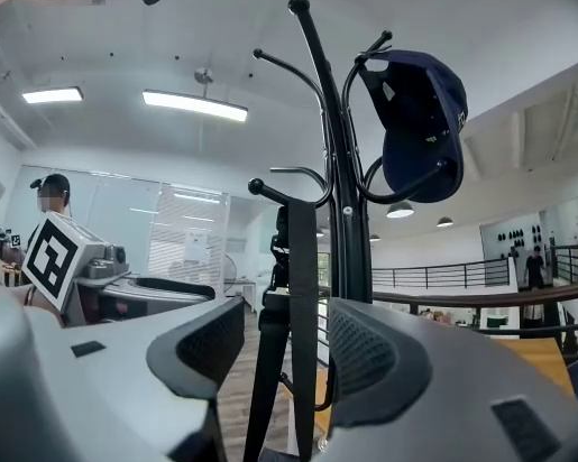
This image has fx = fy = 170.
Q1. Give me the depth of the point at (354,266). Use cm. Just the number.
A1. 20.1

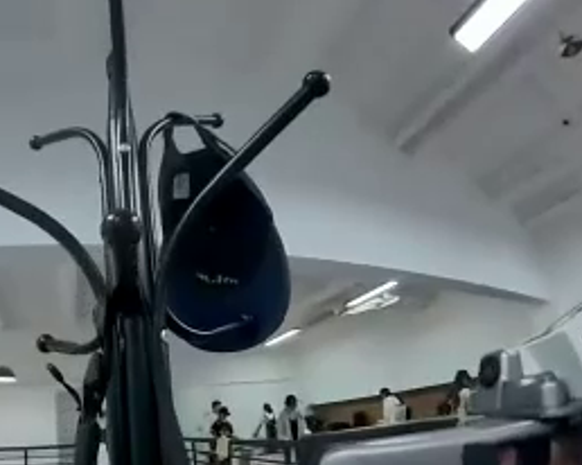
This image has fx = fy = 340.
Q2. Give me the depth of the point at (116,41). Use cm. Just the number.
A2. 32.8

